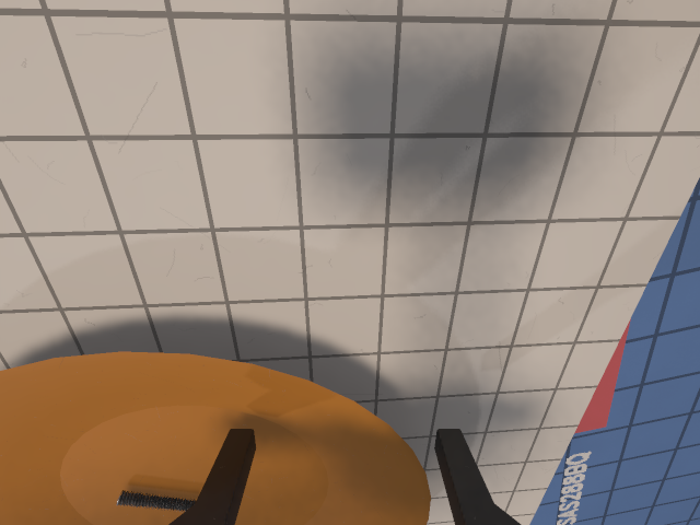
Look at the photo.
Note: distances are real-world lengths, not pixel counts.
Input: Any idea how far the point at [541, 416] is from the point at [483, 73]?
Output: The estimated distance from the point at [483, 73] to the point at [541, 416] is 15.2 cm.
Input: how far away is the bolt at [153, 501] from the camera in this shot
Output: The camera's distance to the bolt at [153, 501] comes out to 15.3 cm.
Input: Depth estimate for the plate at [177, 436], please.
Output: The z-distance from the camera to the plate at [177, 436] is 14.3 cm.
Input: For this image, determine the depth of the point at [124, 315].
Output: The z-distance from the camera to the point at [124, 315] is 11.7 cm.
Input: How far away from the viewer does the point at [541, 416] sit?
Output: From where the picture was taken, the point at [541, 416] is about 16.2 cm away.
